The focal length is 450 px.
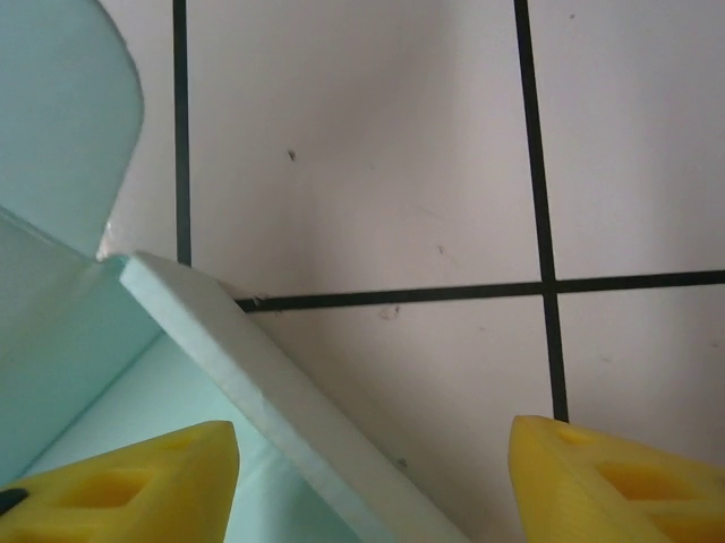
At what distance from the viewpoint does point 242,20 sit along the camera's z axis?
0.13 meters

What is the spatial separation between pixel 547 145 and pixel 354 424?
9.5cm

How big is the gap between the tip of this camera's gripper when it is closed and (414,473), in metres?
0.03

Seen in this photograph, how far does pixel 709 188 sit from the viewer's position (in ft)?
0.41

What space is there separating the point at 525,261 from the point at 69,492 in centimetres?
11.1

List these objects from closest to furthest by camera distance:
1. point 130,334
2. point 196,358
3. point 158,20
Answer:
point 196,358 < point 130,334 < point 158,20

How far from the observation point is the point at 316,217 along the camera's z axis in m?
0.12

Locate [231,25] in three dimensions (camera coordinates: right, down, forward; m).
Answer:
(-0.038, -0.074, 0.130)

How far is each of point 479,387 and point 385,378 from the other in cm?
2.5

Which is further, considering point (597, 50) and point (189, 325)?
point (597, 50)

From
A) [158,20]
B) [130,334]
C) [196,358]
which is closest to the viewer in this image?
[196,358]

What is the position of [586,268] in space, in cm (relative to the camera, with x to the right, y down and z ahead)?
(6.2, -0.2, 12.3)

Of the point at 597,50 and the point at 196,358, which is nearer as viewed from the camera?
the point at 196,358

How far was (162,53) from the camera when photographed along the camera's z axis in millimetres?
129

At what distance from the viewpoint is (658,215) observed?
124mm

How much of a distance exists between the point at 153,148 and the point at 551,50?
0.12m

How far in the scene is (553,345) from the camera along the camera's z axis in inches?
4.77

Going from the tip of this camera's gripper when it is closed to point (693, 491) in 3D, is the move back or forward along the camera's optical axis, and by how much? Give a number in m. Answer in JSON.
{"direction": "back", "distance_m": 0.031}

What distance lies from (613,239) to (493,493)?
77mm

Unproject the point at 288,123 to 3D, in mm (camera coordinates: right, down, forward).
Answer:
(-21, -43, 127)

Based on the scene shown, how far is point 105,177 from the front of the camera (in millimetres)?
123

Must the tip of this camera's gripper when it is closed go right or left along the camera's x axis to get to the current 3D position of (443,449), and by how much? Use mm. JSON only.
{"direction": "right", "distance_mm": 20}

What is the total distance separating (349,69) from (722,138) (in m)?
0.11

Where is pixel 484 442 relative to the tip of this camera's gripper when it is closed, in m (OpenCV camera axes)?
(0.031, 0.010, 0.026)

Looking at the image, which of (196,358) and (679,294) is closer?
(196,358)

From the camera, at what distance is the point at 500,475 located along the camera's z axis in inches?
4.66

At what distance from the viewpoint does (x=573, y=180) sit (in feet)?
0.41
